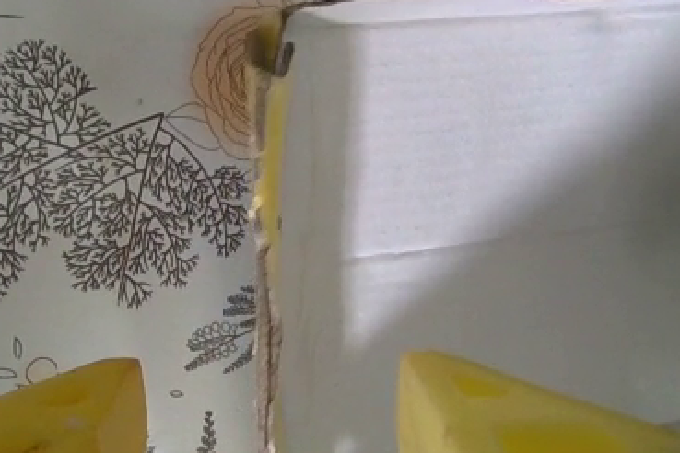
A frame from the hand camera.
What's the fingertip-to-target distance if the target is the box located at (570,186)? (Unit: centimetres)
13.8 centimetres from the fingertips.

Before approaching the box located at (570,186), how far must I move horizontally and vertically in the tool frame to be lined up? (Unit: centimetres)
Go 8.5 centimetres right and 3.1 centimetres down.

